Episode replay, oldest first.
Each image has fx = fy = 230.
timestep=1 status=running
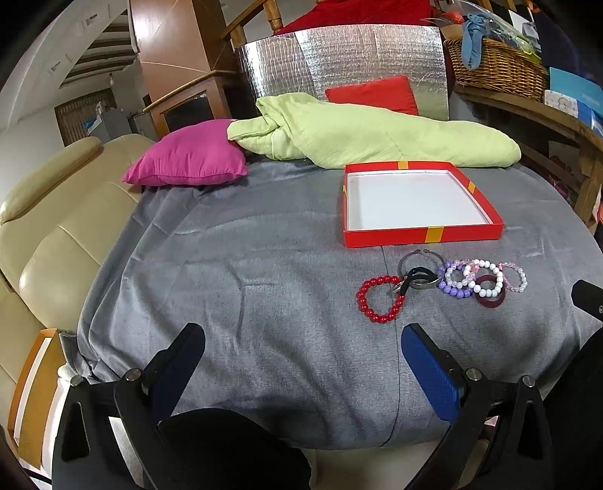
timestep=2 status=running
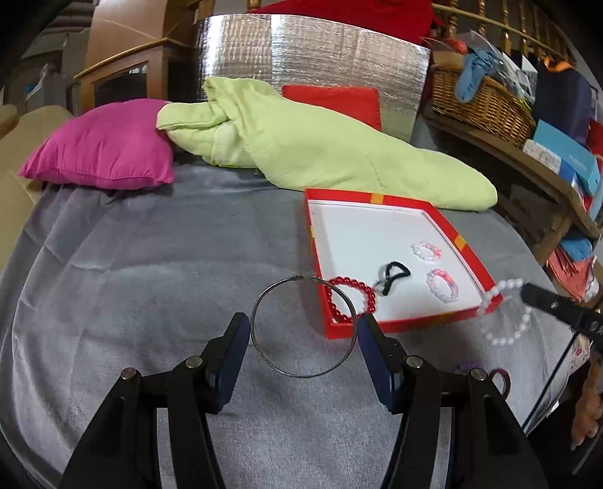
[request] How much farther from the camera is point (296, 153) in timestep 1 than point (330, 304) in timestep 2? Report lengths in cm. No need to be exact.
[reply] 33 centimetres.
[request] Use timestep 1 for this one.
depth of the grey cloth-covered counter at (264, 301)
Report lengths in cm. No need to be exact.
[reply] 30 centimetres.
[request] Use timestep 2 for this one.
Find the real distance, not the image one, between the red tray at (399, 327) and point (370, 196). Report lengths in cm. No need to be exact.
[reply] 27 centimetres.
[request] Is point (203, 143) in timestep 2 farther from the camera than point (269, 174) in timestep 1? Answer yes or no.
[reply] No.
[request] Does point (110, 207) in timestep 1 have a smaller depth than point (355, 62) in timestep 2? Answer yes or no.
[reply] Yes.
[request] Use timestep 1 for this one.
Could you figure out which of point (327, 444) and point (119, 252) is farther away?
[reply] Point (119, 252).
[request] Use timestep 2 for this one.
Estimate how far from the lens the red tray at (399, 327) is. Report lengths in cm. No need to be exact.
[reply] 22 centimetres.
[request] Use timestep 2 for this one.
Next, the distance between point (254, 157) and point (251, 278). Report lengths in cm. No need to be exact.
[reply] 24 centimetres.
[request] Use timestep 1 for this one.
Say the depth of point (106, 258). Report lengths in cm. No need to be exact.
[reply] 44 centimetres.
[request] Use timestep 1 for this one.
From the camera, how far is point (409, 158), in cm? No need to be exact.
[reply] 51 centimetres.
